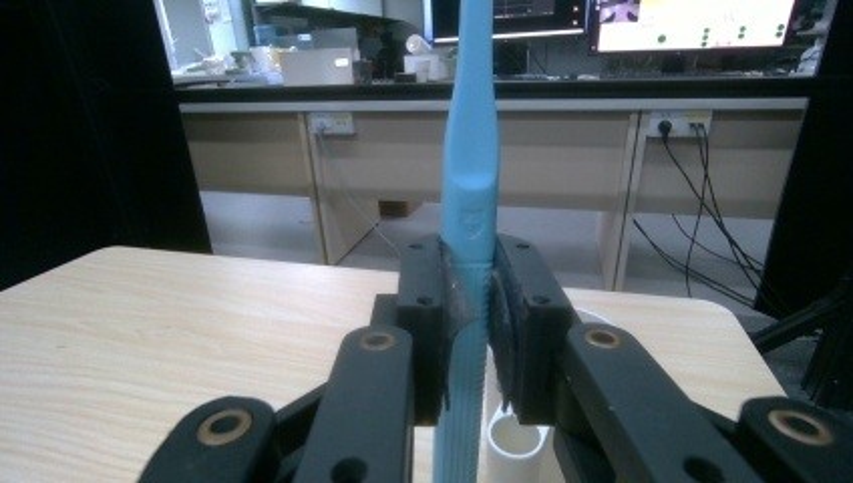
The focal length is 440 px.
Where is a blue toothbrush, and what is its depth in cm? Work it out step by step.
Position in the image: (471, 151)
Endpoints: (443, 240), (493, 242)
Apparent span = √((493 − 443)² + (242 − 240)²) = 50 px
True span ≈ 1.1 cm
Distance = focal length × true span / apparent span = 440 × 1.1 / 50 = 9.7 cm
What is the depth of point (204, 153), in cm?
169.0
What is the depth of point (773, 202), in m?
1.30
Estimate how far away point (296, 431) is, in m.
0.07
